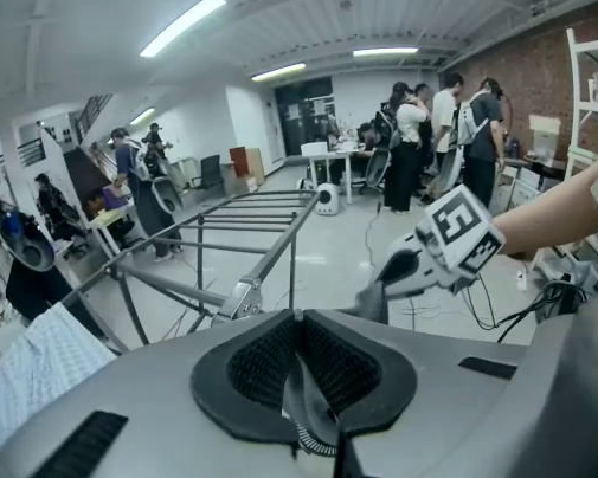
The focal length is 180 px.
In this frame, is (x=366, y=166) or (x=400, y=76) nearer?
(x=366, y=166)

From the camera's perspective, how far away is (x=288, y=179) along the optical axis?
4.382 metres

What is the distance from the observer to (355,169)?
2699 mm

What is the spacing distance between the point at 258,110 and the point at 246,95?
602 millimetres

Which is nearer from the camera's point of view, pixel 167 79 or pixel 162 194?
pixel 162 194

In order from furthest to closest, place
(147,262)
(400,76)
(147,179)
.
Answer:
(400,76) → (147,262) → (147,179)

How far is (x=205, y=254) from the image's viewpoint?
197.0cm

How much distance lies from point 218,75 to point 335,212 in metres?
3.762

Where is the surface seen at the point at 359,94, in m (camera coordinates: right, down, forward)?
(1.718, -3.997, 3.928)

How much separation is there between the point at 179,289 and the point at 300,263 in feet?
4.514

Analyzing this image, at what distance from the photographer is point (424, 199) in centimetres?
219.1

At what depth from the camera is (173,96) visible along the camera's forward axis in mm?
3010

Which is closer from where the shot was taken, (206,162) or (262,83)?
(206,162)

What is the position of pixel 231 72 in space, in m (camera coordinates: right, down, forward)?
(-1.502, -3.682, 2.865)

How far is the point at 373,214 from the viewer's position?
7.162 ft

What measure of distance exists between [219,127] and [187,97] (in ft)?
3.921

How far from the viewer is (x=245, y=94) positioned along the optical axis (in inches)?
136.07

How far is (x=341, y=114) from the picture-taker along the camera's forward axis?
4.397 meters

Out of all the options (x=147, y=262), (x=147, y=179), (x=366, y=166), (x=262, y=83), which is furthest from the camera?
(x=262, y=83)

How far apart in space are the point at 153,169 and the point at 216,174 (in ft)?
6.227

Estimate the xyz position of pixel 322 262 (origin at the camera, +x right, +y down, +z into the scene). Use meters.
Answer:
(0.213, 0.209, 1.600)

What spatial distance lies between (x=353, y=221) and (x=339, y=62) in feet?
13.199

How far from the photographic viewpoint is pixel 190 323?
118.2cm
